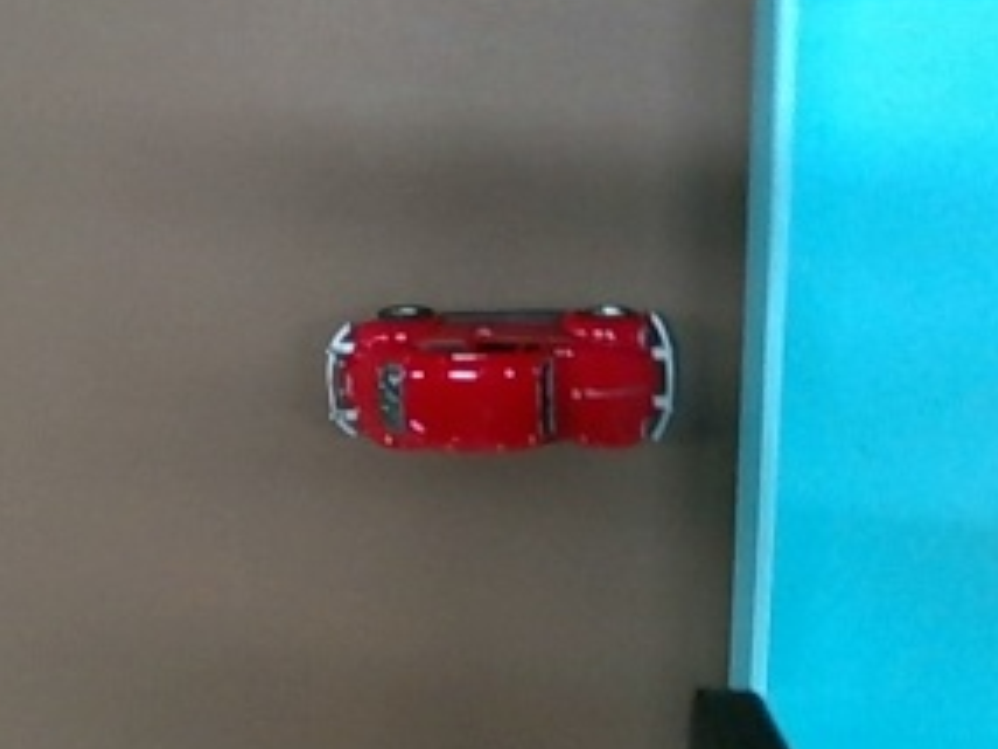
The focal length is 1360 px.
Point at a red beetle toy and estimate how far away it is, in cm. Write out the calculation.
Position in the image: (502, 379)
Edges: (327, 379), (674, 379)
Size in the image = 674 - 327 = 347 px
Actual size: about 11.5 cm
Depth = focal length * actual size / size in the image = 1360 * 11.5 / 347 = 45.1 cm
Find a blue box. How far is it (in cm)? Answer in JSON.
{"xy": [765, 330], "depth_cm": 36.9}
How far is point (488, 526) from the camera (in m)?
0.481
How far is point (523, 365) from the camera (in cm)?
43.0
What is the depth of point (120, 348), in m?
0.483
